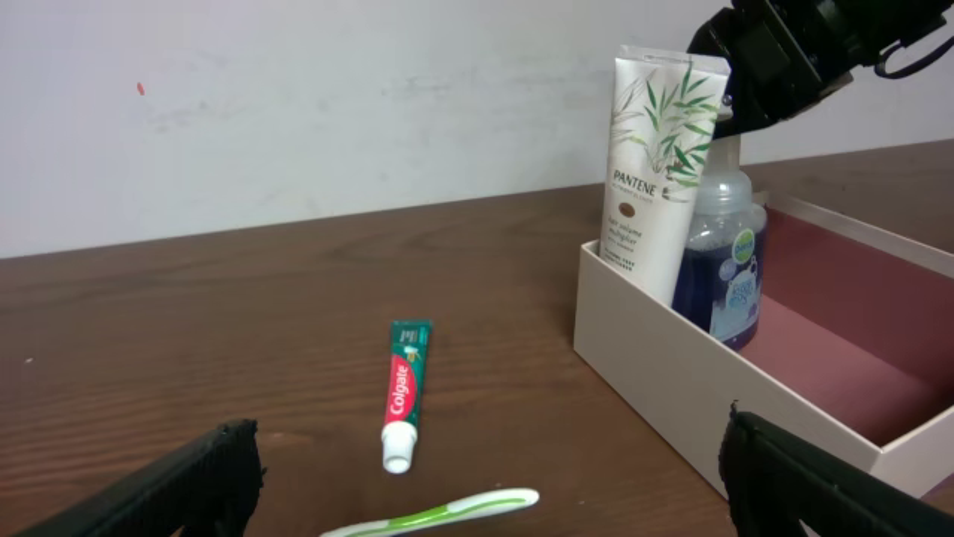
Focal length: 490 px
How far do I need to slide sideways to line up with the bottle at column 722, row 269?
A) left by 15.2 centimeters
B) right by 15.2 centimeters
B
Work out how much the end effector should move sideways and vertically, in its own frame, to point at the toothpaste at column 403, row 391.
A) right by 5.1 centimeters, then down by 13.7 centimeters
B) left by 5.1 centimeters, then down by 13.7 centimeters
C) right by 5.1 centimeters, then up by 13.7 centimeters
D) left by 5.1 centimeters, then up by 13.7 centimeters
B
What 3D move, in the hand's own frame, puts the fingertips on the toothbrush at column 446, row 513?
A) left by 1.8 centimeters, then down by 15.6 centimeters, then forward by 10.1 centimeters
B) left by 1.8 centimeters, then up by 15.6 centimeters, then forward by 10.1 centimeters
A
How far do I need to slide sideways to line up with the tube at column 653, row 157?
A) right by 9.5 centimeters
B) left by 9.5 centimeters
A
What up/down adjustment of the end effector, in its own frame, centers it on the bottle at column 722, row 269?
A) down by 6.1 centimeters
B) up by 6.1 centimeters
A
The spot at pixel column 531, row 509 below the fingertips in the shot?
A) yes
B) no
A
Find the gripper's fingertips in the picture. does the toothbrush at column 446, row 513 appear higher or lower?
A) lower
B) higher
A
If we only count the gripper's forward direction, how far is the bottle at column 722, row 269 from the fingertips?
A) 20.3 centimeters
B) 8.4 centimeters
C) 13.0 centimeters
A
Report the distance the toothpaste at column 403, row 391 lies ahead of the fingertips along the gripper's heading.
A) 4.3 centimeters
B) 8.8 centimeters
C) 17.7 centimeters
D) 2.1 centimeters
C
